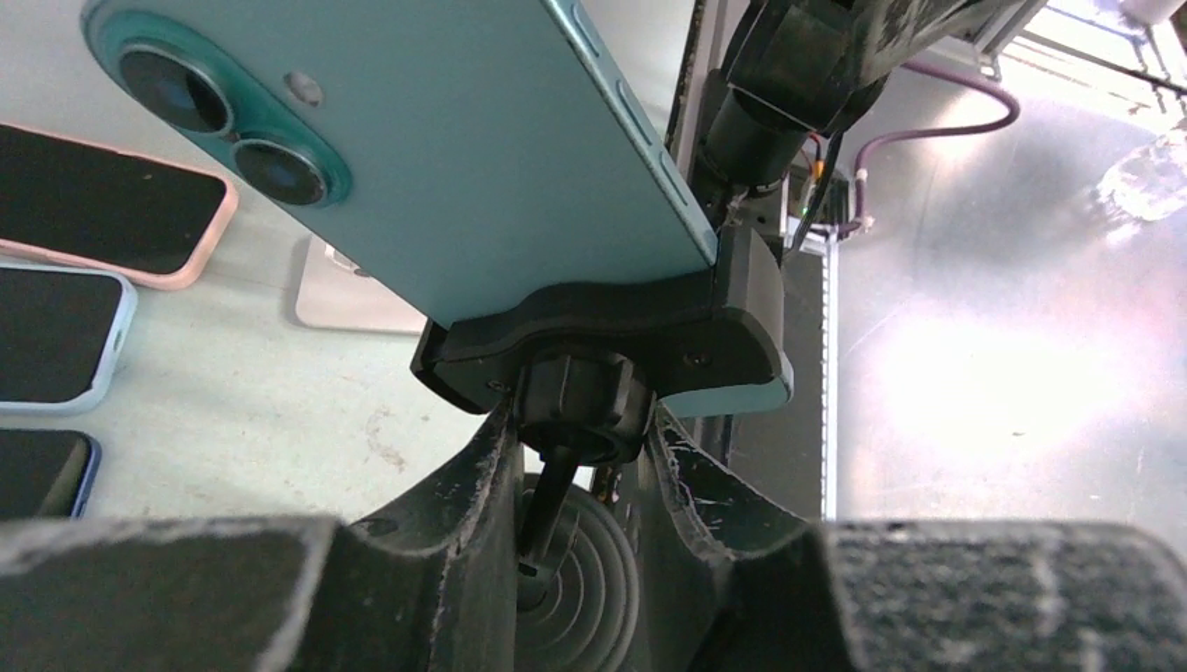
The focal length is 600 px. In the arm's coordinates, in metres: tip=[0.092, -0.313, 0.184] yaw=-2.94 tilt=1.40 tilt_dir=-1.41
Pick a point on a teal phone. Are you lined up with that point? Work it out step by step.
Teal phone: at (434, 125)
Going straight down, the gripper lands at: (587, 408)
Gap right in the image ≈ -0.037 m
Gap up in the image ≈ 0.015 m
Image right, in the arm's axes = (cos(yaw), sin(yaw)) = (cos(-2.94), sin(-2.94)) = (-0.980, -0.200)
Image up, in the arm's axes = (-sin(yaw), cos(yaw)) = (0.200, -0.980)
Move = gap right * image right + gap up * image up = -0.037 * (-0.980, -0.200) + 0.015 * (0.200, -0.980) = (0.039, -0.007) m
Target = tip + move = (0.092, -0.313) + (0.039, -0.007) = (0.131, -0.320) m
Distance to move = sqrt(0.039^2 + (-0.007)^2) = 0.040 m
Lined up (within 0.02 m)? 0.040 >= 0.02, so no
